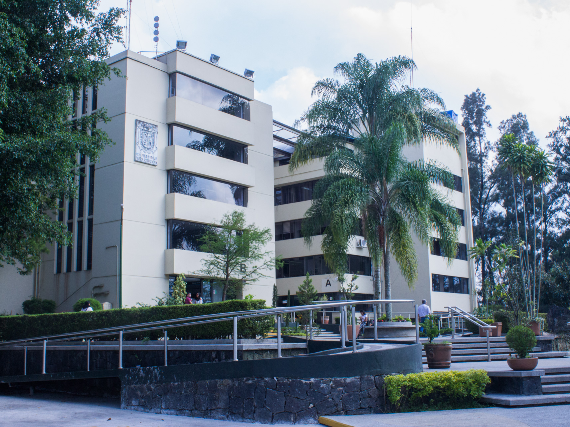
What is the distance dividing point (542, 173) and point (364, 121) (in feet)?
40.0

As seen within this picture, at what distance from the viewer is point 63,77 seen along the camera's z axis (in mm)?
18430

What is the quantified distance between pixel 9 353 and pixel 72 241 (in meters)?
14.8

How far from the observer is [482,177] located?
55.4 metres

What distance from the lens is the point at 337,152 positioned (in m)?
24.1

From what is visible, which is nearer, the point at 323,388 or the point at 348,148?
the point at 323,388

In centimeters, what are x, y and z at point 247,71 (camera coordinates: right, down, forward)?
(-242, -919, 3558)

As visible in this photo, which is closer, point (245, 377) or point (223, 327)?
point (245, 377)

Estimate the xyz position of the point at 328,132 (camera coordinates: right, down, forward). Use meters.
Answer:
(2.07, -3.90, 26.32)

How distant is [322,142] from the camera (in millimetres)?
26225

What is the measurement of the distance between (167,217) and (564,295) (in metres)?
31.0

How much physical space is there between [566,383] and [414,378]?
11.0ft

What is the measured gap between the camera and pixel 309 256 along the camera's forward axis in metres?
39.7

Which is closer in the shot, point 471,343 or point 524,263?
point 471,343

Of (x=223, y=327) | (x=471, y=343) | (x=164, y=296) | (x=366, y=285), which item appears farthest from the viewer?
(x=366, y=285)

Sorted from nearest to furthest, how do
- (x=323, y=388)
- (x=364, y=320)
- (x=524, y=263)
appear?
1. (x=323, y=388)
2. (x=364, y=320)
3. (x=524, y=263)

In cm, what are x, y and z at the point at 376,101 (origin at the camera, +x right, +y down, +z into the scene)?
(424, -519, 2545)

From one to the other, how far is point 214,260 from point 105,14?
14275 millimetres

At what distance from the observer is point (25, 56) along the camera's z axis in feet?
51.4

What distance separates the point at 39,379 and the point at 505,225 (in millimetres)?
49595

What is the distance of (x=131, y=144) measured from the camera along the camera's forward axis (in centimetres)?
2851

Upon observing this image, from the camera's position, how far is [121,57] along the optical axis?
94.9 ft

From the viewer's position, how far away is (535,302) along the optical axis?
112 feet
